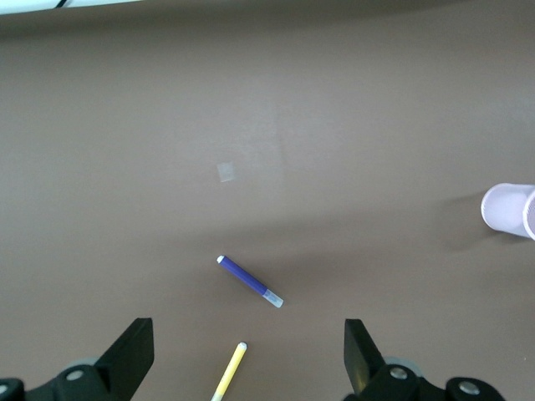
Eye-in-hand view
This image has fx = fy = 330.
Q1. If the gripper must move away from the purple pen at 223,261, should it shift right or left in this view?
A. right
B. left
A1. A

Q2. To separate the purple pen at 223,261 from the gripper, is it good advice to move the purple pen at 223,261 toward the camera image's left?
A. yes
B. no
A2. A

